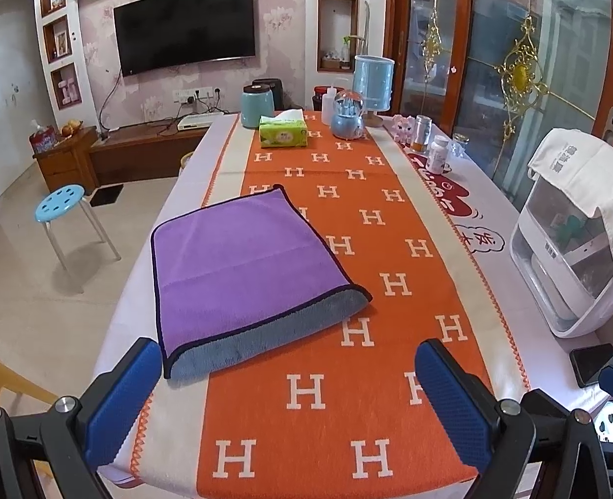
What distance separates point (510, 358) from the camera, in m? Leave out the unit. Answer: 0.361
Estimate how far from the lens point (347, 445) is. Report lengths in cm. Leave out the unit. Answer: 28.4
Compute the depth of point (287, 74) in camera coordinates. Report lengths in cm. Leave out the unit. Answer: 207.5
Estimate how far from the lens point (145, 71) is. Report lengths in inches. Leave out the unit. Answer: 72.4
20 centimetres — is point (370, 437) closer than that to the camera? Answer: No.
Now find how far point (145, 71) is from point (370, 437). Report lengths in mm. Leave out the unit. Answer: 2608
